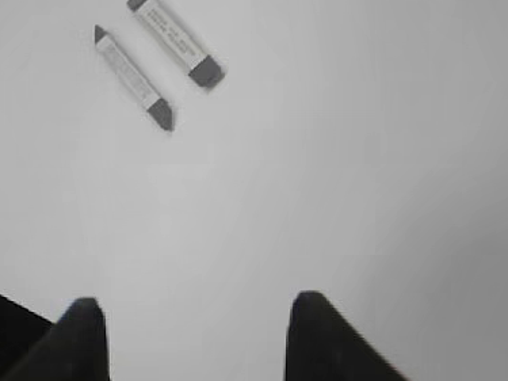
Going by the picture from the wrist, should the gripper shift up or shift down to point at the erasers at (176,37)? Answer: Up.
